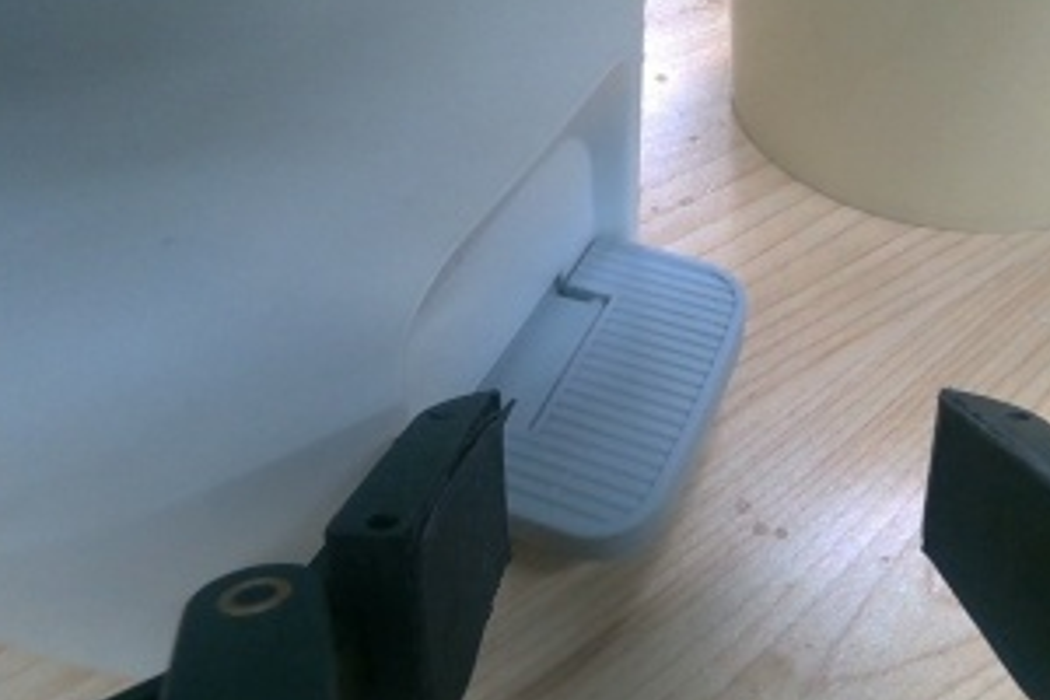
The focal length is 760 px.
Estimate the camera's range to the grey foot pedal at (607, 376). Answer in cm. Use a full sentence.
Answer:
Seen from the camera, the grey foot pedal at (607, 376) lies at a depth of 16.4 cm.
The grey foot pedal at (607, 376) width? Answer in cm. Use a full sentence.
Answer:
In reality, the grey foot pedal at (607, 376) is 4.7 cm wide.
